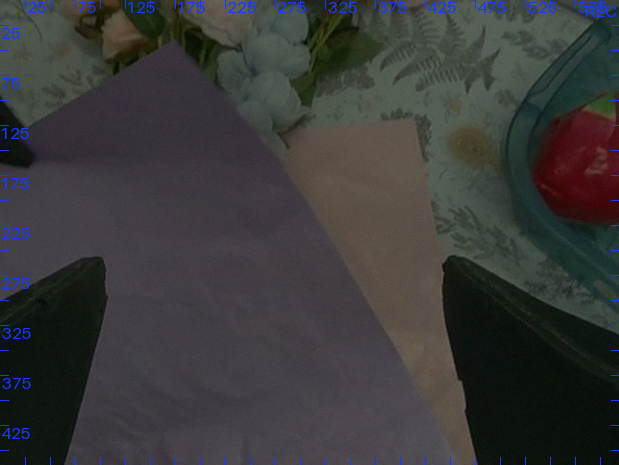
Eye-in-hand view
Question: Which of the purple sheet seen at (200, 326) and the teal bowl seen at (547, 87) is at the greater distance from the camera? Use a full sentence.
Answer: Looking at the purple sheet seen at (200, 326) and the teal bowl seen at (547, 87), the one further back is the teal bowl.

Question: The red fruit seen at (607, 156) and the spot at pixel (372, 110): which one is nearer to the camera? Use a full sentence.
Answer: Weighing the red fruit seen at (607, 156) against the spot at pixel (372, 110) for camera distance, the nearer is the red fruit seen at (607, 156).

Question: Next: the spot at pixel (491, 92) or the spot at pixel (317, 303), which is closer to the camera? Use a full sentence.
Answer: Between the spot at pixel (491, 92) and the spot at pixel (317, 303), the one that comes first in depth is the spot at pixel (317, 303).

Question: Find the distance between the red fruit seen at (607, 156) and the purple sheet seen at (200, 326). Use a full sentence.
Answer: The distance separating the red fruit seen at (607, 156) and the purple sheet seen at (200, 326) is roughly 30.5 cm.

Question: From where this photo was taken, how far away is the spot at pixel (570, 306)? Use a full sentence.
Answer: Measured from the camera, the spot at pixel (570, 306) is 48.4 cm away.

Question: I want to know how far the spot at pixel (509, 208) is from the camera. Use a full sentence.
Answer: The spot at pixel (509, 208) appears at a camera distance of 51.0 cm.

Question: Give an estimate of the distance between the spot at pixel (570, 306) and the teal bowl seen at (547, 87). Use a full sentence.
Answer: The teal bowl seen at (547, 87) lies at a distance from the spot at pixel (570, 306) of about 17.1 cm.

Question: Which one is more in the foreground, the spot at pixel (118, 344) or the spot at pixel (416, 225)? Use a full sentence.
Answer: Comparing the spot at pixel (118, 344) and the spot at pixel (416, 225), the smaller distance from the camera belongs to the spot at pixel (118, 344).

